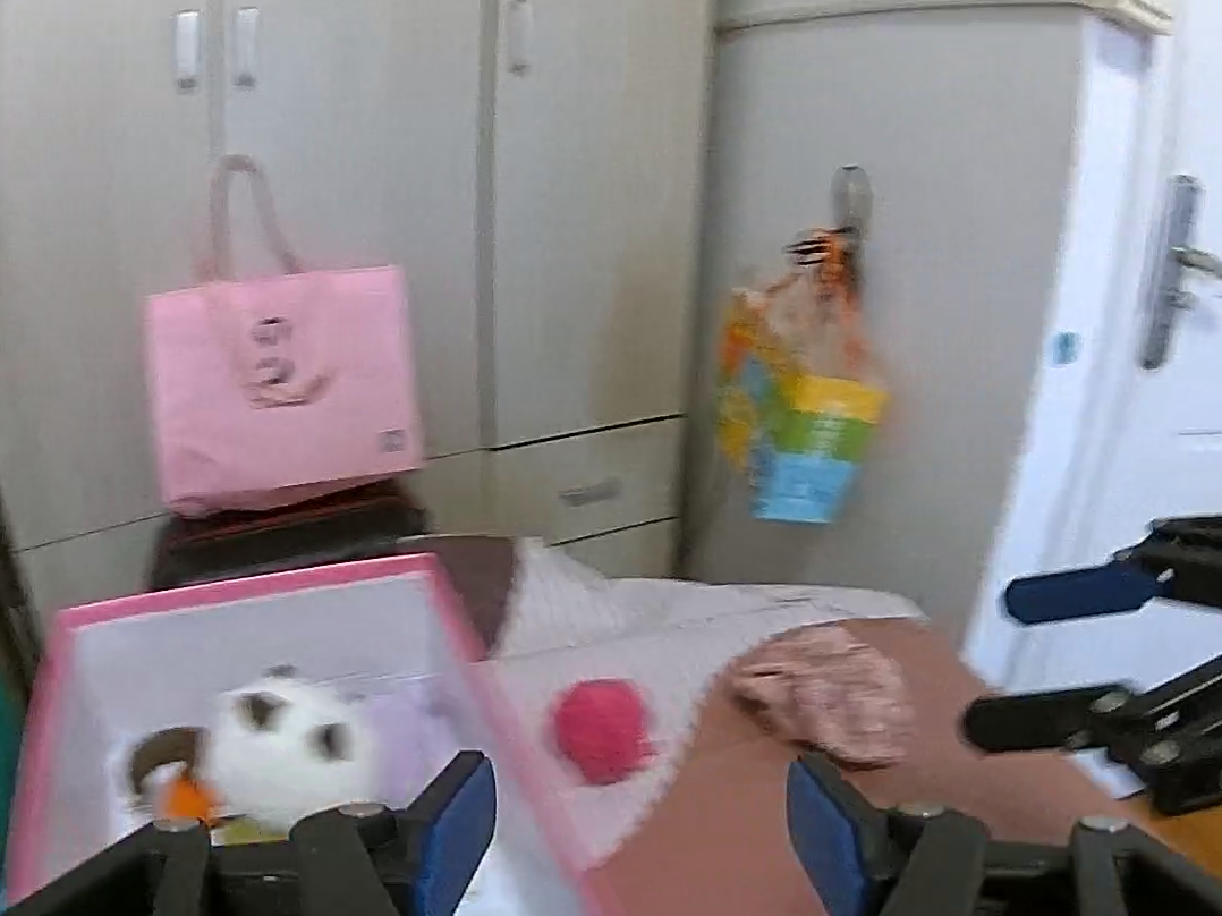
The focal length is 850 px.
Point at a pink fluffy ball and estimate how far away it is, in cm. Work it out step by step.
Location: (601, 729)
Endpoints: (593, 679), (608, 784)
Apparent span = sqrt((608 - 593)^2 + (784 - 679)^2) = 106 px
Real span: about 5.8 cm
Depth = focal length * real span / apparent span = 850 * 5.8 / 106 = 46.5 cm
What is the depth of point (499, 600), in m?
0.653
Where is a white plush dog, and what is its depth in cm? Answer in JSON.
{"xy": [293, 748], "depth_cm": 33.4}
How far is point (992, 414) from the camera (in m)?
0.804
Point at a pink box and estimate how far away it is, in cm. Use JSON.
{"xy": [509, 737], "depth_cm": 33.1}
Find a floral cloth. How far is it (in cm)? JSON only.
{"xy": [832, 690], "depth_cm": 46.7}
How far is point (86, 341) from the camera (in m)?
0.838
